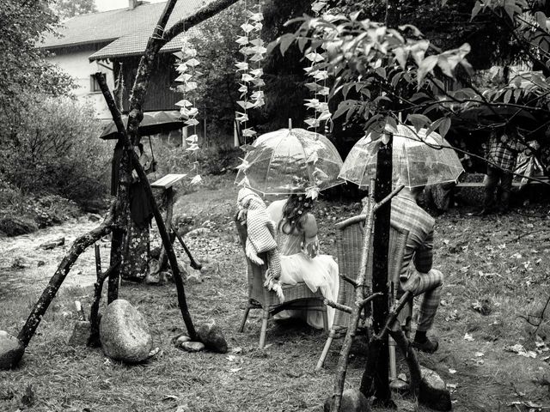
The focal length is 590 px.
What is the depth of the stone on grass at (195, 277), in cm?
806.2
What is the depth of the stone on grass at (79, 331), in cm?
506.6
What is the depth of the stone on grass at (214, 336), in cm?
522.3
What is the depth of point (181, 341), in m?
5.30
